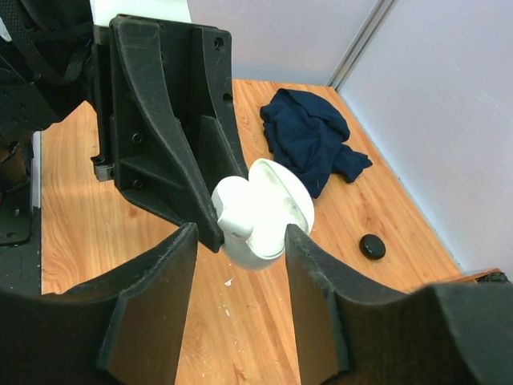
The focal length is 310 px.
How close are the fingertips to the charging case @ (255, 208), distance-wise?
0.013 m
